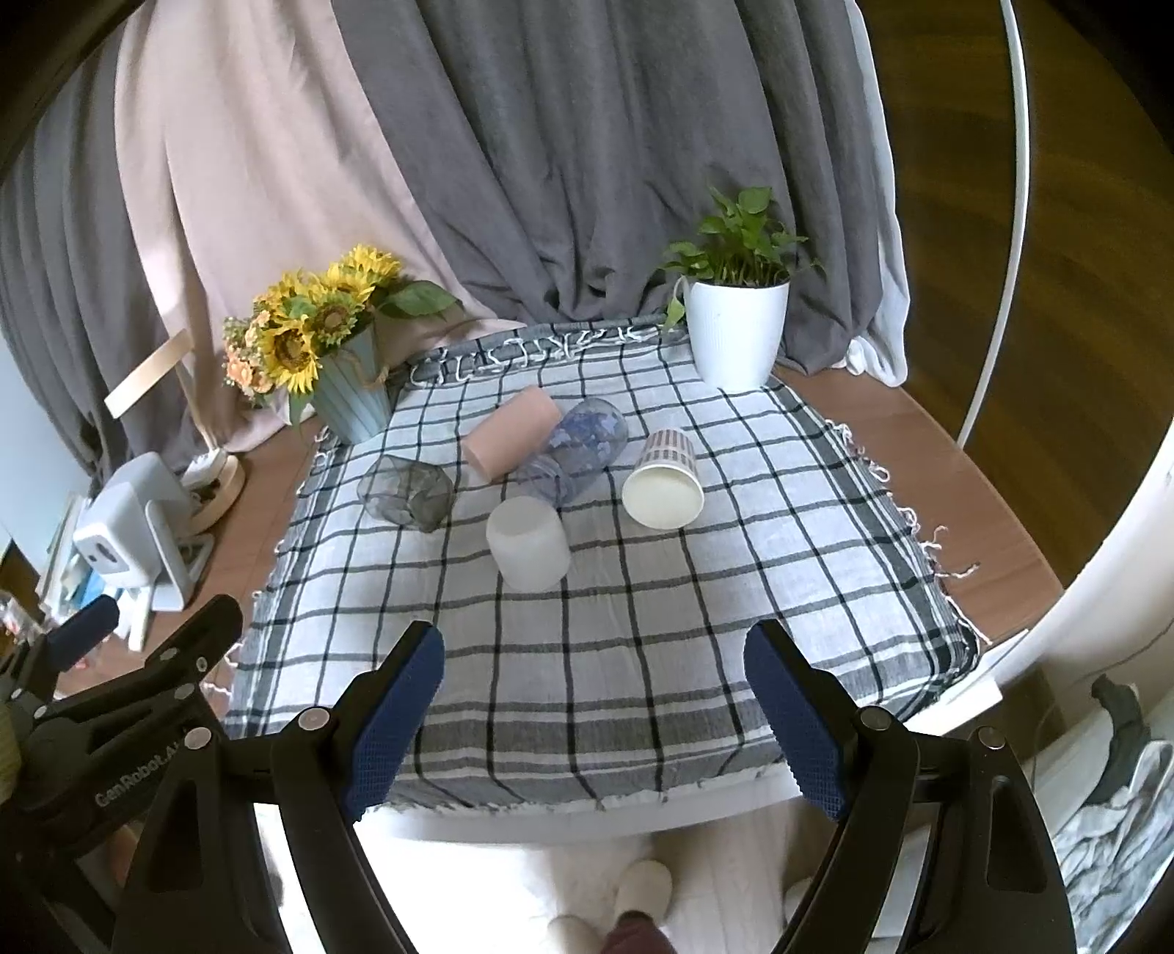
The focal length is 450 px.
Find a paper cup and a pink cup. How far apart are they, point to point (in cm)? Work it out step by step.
Paper cup: at (664, 481), depth ≈ 40.5 cm
Pink cup: at (511, 434), depth ≈ 48.5 cm
Gap in the image plane ≈ 16.3 cm
Depth gap = 48.5 - 40.5 = 8.0 cm
Straight-line distance = √(gap in the image plane² + depth gap²) = √(16.3² + 8.0²) = 18.2 cm
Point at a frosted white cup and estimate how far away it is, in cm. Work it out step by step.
Pixel: (527, 541)
Opposite edges: (513, 496), (542, 591)
Apparent size = √((542 - 513)² + (591 - 496)²) = 99 px
Physical size ≈ 8.8 cm
Distance from the camera = focal length × physical size / apparent size = 450 × 8.8 / 99 = 40.0 cm
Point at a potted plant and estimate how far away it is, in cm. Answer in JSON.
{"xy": [737, 315], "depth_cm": 49.3}
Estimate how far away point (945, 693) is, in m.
0.301
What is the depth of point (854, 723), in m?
0.069
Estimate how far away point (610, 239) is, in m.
0.552
